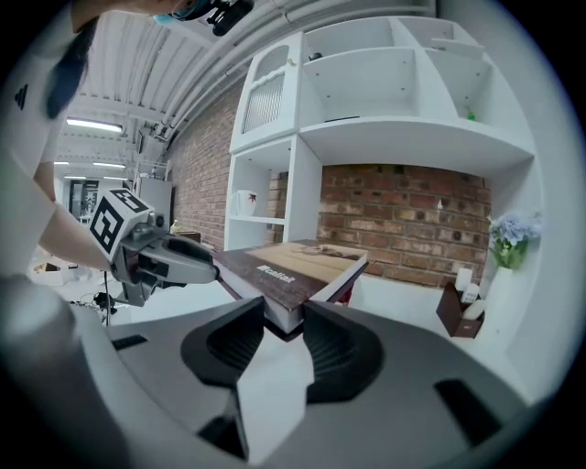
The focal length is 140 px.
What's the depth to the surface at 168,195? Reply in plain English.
It's roughly 1711mm from the lens.

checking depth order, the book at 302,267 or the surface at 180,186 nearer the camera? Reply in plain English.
Pretty sure it's the book at 302,267.

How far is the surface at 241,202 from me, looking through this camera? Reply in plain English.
Somewhere near 479mm.

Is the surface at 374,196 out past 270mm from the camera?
yes

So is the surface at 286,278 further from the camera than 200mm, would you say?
no

